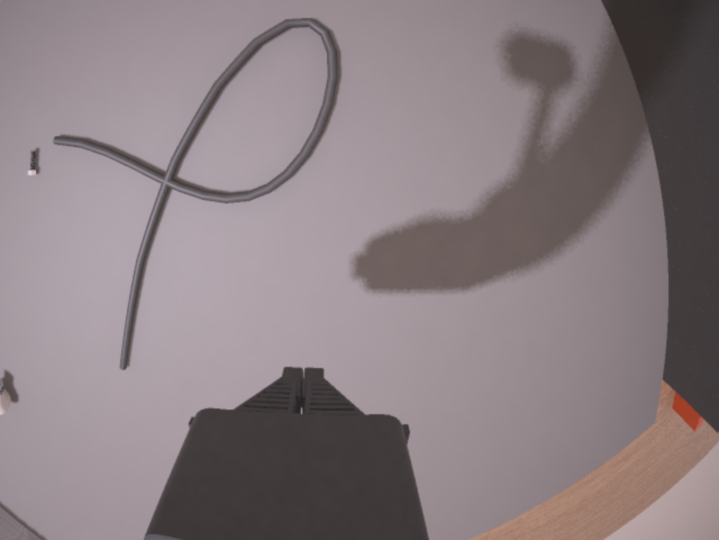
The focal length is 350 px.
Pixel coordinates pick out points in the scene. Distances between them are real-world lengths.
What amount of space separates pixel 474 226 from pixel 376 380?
0.156m

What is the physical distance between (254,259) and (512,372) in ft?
0.882

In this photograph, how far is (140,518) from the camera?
1.208ft

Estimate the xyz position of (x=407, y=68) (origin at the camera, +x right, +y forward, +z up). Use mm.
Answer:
(36, 218, 139)

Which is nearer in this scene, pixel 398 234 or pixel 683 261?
pixel 398 234

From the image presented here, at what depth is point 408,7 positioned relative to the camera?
0.201 m

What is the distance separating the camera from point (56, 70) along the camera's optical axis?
0.174 metres

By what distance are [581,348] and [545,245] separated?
0.467 feet

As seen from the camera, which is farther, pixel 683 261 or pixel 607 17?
pixel 683 261

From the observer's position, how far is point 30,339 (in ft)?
0.817

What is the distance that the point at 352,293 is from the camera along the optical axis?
0.272 m

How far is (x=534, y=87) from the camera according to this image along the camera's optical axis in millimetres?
231

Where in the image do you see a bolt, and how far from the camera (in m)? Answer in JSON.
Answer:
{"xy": [33, 160], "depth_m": 0.190}

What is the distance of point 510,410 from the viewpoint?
347mm

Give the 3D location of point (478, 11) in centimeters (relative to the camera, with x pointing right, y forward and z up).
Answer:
(9.4, 20.6, 19.0)

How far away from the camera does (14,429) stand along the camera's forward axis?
0.290 metres

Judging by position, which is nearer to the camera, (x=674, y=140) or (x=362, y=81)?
(x=362, y=81)

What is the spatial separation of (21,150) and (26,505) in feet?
2.350
